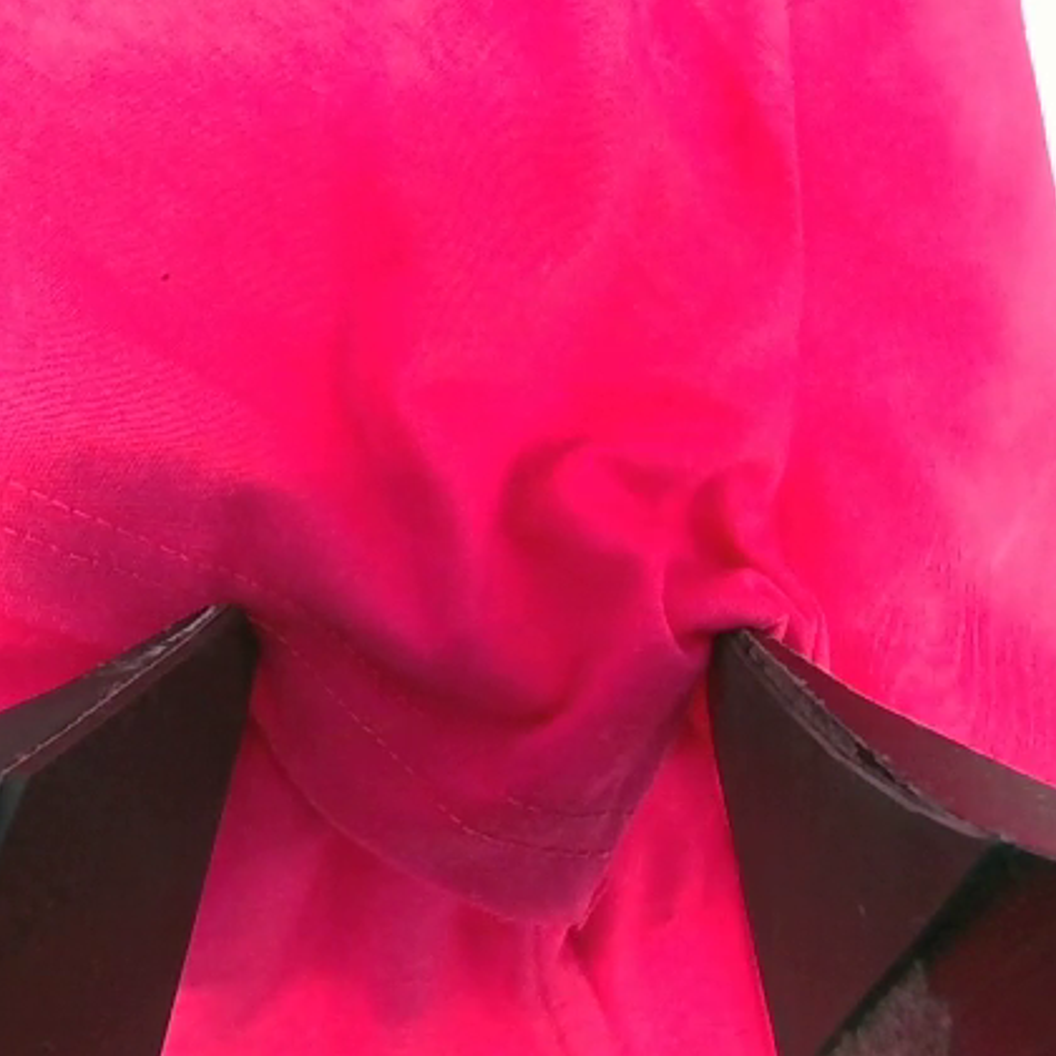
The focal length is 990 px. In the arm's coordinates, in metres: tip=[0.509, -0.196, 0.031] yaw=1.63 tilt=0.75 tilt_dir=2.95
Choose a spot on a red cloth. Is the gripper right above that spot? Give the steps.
Red cloth: at (521, 300)
Spot straight below the gripper: (474, 637)
Error right in the image: about 0.005 m
Error up in the image: about 0.049 m
Image right, in the arm's axes = (cos(yaw), sin(yaw)) = (cos(1.63), sin(1.63)) = (-0.059, 0.998)
Image up, in the arm's axes = (-sin(yaw), cos(yaw)) = (-0.998, -0.059)
Move = error right * image right + error up * image up = 0.005 * (-0.059, 0.998) + 0.049 * (-0.998, -0.059) = (-0.049, 0.002) m
Goal = tip + move = (0.509, -0.196) + (-0.049, 0.002) = (0.460, -0.194) m
Length of the move = sqrt((-0.049)^2 + 0.002^2) = 0.049 m
Lined up (within 0.02 m)? 0.049 >= 0.02, so no
